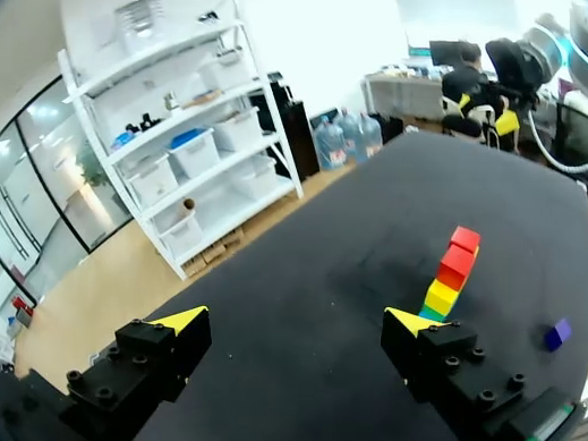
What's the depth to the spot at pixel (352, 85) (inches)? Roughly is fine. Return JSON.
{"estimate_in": 94}
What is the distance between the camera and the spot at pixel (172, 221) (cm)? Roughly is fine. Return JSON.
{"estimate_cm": 145}
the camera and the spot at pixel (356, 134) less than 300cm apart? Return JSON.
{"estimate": true}
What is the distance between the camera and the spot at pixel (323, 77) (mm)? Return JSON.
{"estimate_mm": 2162}
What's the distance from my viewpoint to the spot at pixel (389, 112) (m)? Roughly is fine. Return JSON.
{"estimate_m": 2.86}
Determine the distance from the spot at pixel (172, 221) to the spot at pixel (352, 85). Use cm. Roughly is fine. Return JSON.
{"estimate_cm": 236}
